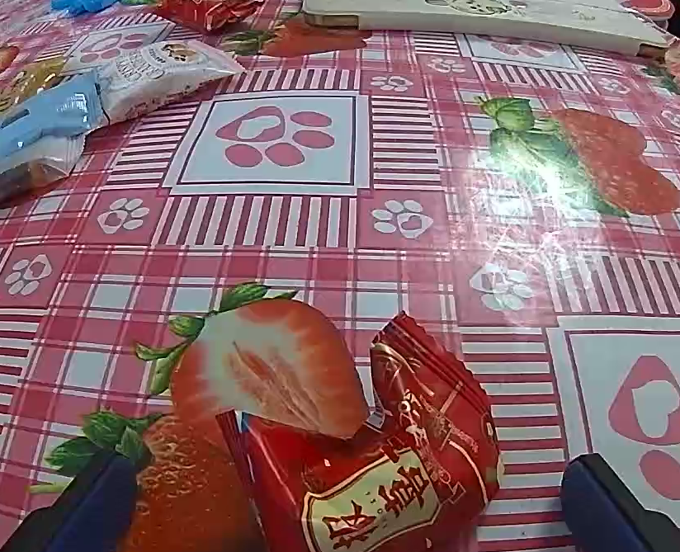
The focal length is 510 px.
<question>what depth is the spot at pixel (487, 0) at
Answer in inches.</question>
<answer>about 11.3 inches</answer>
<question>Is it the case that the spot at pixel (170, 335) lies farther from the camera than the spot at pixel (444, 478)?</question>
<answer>yep</answer>
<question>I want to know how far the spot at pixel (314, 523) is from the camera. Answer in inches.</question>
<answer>about 3.2 inches</answer>
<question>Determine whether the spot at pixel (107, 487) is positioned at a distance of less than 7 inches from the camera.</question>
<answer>yep</answer>
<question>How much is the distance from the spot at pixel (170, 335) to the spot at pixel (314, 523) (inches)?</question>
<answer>about 2.9 inches</answer>
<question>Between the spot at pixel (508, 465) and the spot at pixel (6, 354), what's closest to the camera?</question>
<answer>the spot at pixel (508, 465)</answer>
